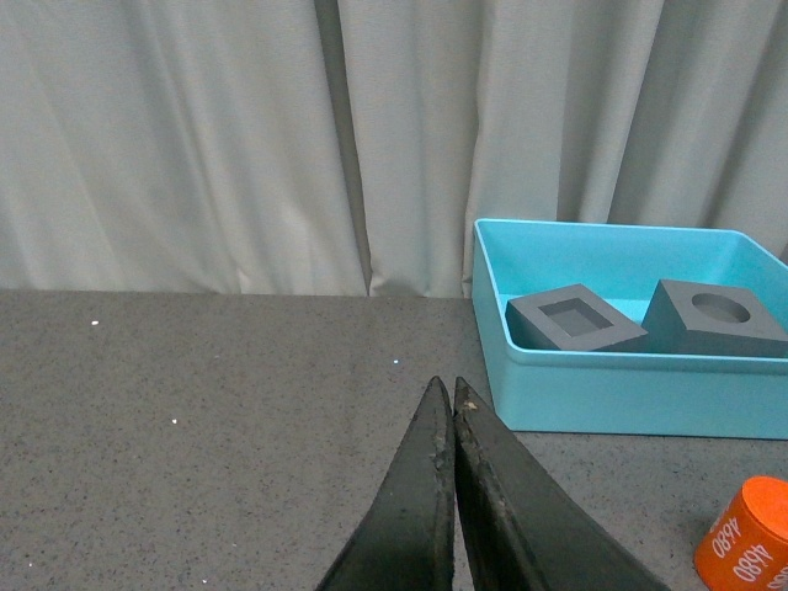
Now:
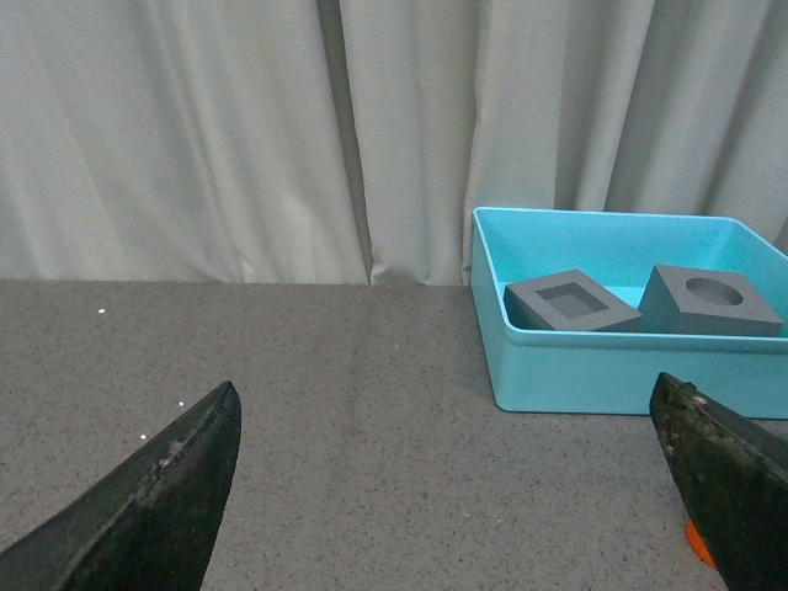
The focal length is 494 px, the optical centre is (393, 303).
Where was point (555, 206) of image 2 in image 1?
[558, 218]
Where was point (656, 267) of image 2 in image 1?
[661, 282]
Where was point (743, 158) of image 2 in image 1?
[749, 170]
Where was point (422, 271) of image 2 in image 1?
[423, 283]
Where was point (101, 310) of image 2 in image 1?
[94, 322]
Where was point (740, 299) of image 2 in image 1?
[747, 316]
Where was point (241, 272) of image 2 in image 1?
[238, 283]
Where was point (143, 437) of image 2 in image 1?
[134, 457]
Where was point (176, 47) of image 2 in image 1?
[172, 55]
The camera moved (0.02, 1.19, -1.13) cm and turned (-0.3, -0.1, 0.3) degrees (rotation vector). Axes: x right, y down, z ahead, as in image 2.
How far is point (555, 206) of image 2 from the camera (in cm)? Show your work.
Same point in image 1: (558, 218)
Lens distortion: small
Corrected for the turn = (558, 218) rotated by (0.3, 0.1, -0.3) degrees = (559, 214)
Parallax in y = 214 − 206 = 8 px, too small to triangulate
Depth by eye ≈ 59.9 cm
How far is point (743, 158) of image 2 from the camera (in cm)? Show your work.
Same point in image 1: (749, 170)
Lens distortion: small
Corrected for the turn = (749, 170) rotated by (0.3, 0.1, -0.3) degrees = (750, 165)
Parallax in x = 750 − 743 = 7 px, too small to triangulate
Depth by eye ≈ 58.2 cm
